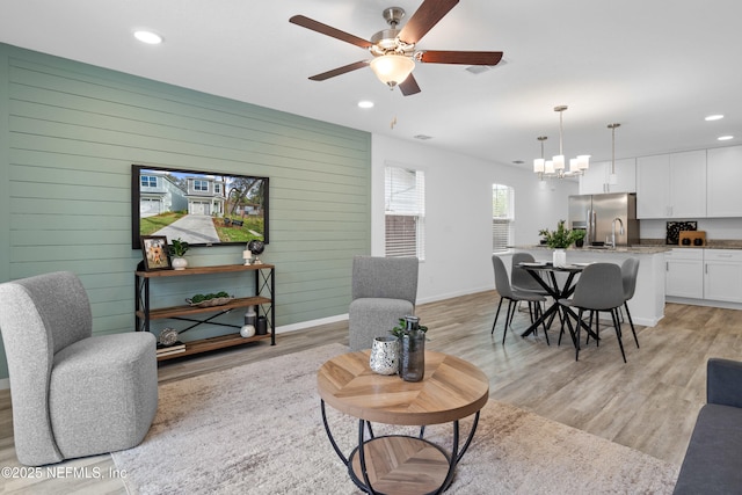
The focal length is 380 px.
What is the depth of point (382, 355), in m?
1.837
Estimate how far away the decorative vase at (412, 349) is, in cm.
177.0
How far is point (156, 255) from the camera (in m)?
3.492
